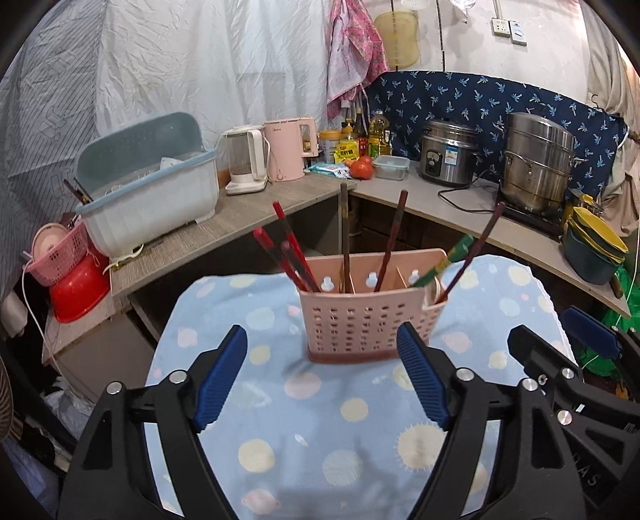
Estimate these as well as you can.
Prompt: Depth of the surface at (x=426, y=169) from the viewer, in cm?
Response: That's 89 cm.

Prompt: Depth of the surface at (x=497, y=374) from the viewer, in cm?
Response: That's 27 cm.

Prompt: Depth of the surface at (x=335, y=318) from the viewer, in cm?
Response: That's 28 cm.

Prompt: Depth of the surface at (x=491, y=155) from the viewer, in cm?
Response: That's 89 cm.

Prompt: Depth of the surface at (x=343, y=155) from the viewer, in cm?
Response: That's 100 cm.

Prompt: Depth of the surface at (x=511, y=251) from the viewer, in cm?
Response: That's 51 cm.

